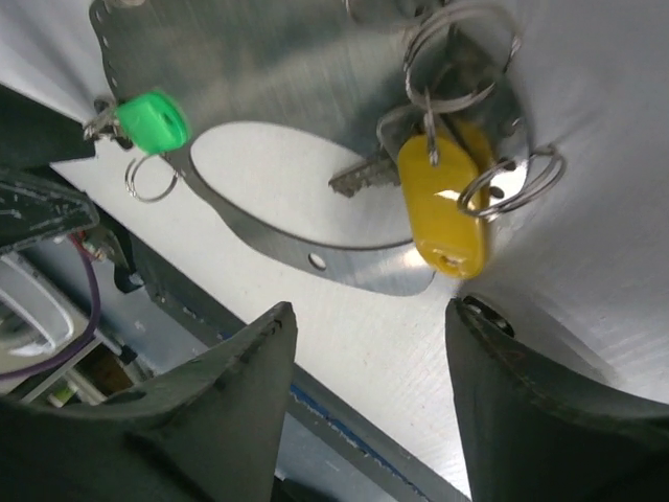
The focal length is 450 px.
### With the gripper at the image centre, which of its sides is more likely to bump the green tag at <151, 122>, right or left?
left

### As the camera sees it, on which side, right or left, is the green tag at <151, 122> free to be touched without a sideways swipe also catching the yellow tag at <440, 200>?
left

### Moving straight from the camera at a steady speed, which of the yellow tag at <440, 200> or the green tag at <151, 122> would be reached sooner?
the yellow tag

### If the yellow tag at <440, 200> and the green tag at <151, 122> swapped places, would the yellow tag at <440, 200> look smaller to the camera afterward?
yes

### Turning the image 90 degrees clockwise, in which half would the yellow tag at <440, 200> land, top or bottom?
bottom

